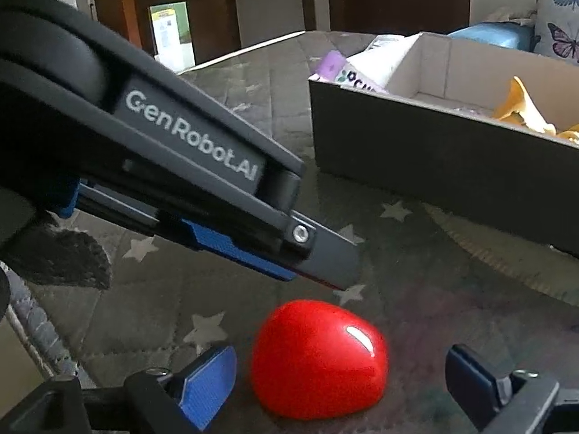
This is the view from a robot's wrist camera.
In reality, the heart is 5 cm wide.
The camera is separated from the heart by 15 cm.
